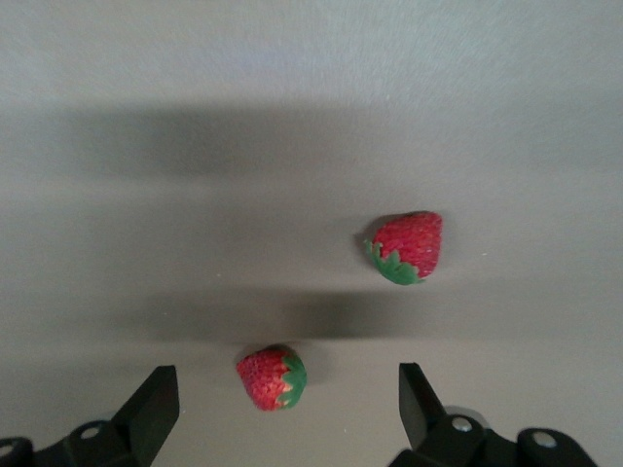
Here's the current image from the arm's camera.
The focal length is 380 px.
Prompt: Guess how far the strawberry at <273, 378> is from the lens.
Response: 19.3 cm or so.

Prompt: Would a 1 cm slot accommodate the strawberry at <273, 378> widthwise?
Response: No

